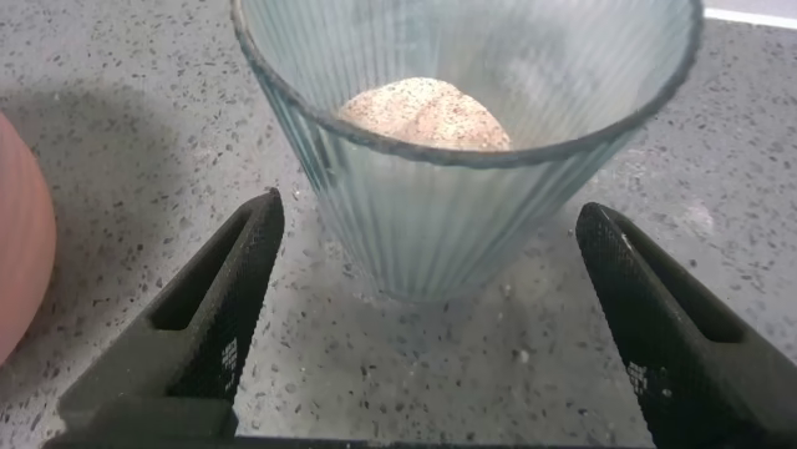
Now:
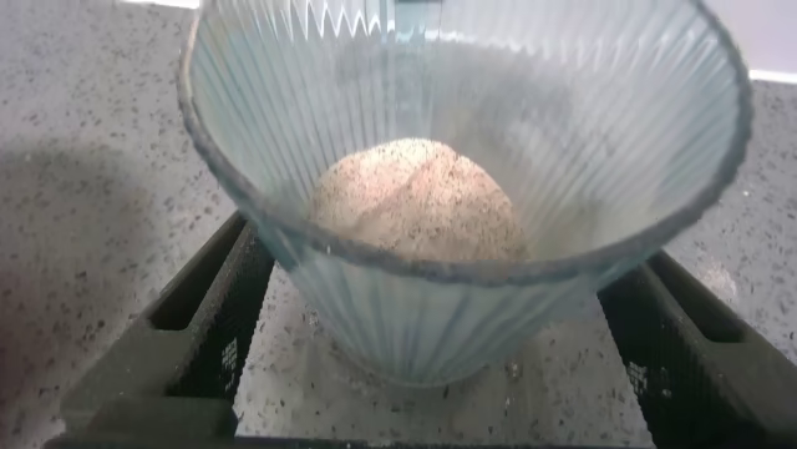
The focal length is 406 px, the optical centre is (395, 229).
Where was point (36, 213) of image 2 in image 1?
[71, 149]
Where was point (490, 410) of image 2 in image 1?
[484, 322]
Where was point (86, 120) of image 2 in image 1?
[107, 61]
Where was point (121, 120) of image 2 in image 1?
[140, 61]
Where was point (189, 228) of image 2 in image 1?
[213, 164]
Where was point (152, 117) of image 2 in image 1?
[170, 59]
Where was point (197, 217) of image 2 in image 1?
[219, 154]
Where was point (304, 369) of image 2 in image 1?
[321, 286]
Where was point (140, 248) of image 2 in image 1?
[169, 181]
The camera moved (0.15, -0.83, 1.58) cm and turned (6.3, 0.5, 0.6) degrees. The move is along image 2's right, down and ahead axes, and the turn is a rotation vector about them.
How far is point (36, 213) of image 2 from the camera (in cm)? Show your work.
Same point in image 1: (71, 149)
Lens distortion: small
With the camera's turn undone = (71, 149) rotated by (-6.3, -0.5, -0.6) degrees = (69, 198)
Shift in x = 69 − 36 = 33 px
Pixels from centre = 69 − 395 = -326 px
Depth = (focal length × move right − pixels from centre × move ahead) / shift = (406 × 0.15 − (-326) × 1.58) / 33 = (60.9 − (-515.08)) / 33 = 575.98 / 33 = 17.5 cm
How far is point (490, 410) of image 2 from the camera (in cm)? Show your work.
Same point in image 1: (484, 322)
Lens distortion: small
With the camera's turn undone = (484, 322) rotated by (-6.3, -0.5, -0.6) degrees = (484, 369)
Shift in y = 369 − 410 = -41 px
Pixels from centre = 369 − 229 = 140 px
Depth = (focal length × move down − pixels from centre × move ahead) / shift = (406 × (-0.83) − 140 × 1.58) / (-41) = (-336.98 − 221.2) / (-41) = -558.18 / (-41) = 13.6 cm
